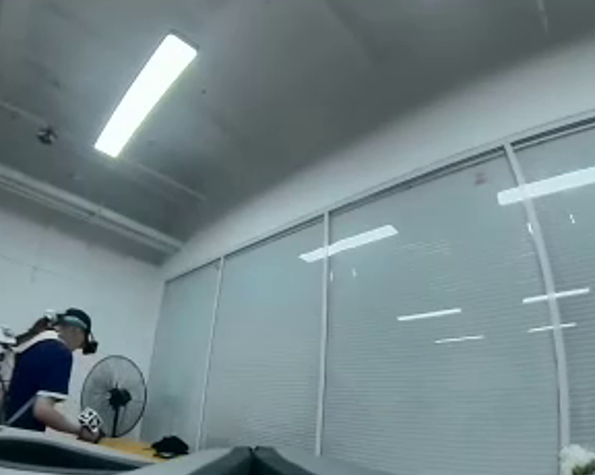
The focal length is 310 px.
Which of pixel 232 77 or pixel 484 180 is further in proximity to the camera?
pixel 232 77

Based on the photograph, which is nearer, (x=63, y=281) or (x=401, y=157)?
(x=401, y=157)

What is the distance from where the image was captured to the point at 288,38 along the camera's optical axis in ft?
7.547

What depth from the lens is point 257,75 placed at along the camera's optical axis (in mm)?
2563

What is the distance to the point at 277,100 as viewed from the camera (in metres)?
2.742

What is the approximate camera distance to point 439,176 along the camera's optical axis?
1631mm

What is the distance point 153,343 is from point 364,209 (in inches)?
99.66

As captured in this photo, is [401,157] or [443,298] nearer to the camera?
[443,298]

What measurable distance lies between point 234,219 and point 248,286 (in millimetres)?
730

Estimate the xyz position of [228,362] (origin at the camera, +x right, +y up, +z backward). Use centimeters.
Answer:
(-49.3, -89.4, -207.2)

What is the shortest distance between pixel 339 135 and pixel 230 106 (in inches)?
45.26

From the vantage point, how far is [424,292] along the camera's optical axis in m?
1.416

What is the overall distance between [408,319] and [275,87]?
7.187 feet

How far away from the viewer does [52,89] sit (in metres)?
2.397

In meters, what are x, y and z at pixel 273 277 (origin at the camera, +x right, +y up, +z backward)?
(-0.162, -0.275, -2.131)

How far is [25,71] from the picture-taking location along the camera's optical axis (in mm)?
2185

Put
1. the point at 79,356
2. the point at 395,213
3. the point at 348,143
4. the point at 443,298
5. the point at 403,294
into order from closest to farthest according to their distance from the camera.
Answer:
the point at 443,298
the point at 403,294
the point at 395,213
the point at 348,143
the point at 79,356

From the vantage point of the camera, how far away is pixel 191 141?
3120 millimetres

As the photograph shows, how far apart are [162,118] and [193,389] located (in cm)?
254.6

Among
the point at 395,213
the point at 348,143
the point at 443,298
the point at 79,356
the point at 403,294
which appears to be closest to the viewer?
the point at 443,298

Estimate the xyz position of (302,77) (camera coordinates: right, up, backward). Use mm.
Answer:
(61, 1340, -2555)

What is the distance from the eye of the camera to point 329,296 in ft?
5.782

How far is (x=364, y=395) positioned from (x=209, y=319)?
59.36 inches
